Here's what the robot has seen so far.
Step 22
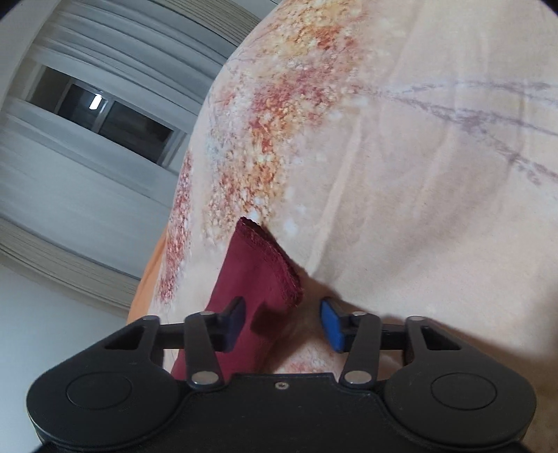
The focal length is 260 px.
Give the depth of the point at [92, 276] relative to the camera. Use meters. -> Approx. 2.04 m.
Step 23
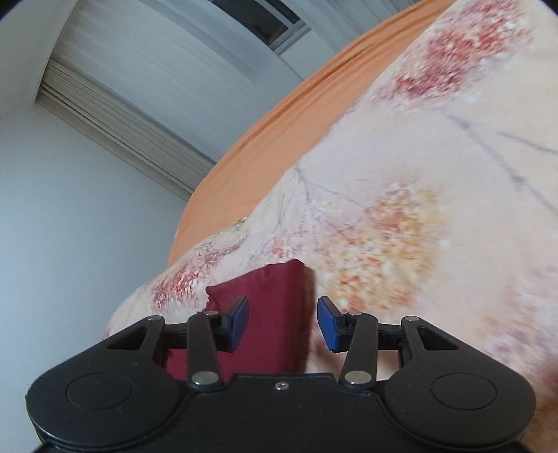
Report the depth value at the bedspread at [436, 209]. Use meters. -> Approx. 0.19 m.
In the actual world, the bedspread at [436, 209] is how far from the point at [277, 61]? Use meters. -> Approx. 2.07 m.
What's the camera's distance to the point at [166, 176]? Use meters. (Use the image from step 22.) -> Approx. 2.06 m.
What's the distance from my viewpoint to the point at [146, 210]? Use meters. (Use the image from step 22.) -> Approx. 2.11 m.
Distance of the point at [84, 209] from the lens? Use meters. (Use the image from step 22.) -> Approx. 1.81 m.
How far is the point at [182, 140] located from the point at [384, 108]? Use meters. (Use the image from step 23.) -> Approx. 2.24 m.
